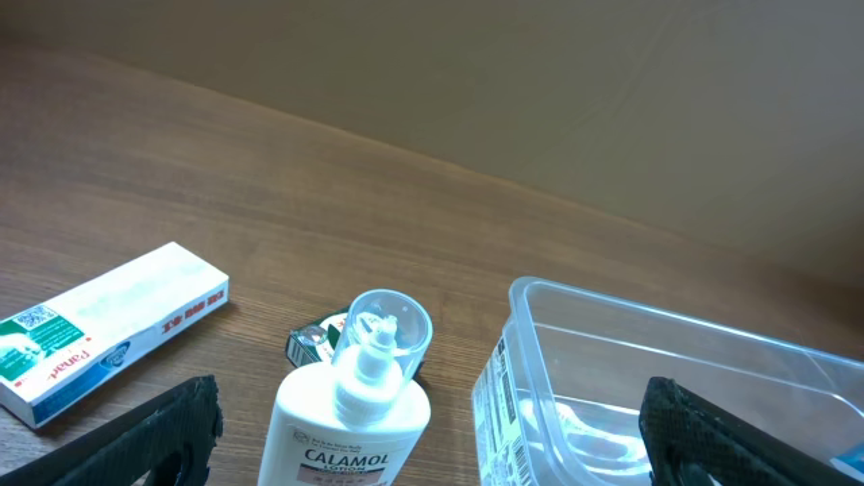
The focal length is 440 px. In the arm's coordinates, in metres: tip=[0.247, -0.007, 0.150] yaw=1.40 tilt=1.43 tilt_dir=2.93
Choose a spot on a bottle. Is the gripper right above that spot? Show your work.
Bottle: at (348, 420)
Spot straight below the gripper: below the image
Error right in the image ≈ -0.010 m
Error up in the image ≈ 0.033 m
Image right, in the arm's axes = (cos(yaw), sin(yaw)) = (cos(1.40), sin(1.40)) = (0.170, 0.985)
Image up, in the arm's axes = (-sin(yaw), cos(yaw)) = (-0.985, 0.170)
Move = error right * image right + error up * image up = -0.010 * (0.170, 0.985) + 0.033 * (-0.985, 0.170) = (-0.034, -0.004) m
Target = tip + move = (0.247, -0.007) + (-0.034, -0.004) = (0.213, -0.011) m
Distance to move = sqrt((-0.034)^2 + (-0.004)^2) = 0.034 m
Lined up (within 0.02 m)? 0.034 >= 0.02, so no
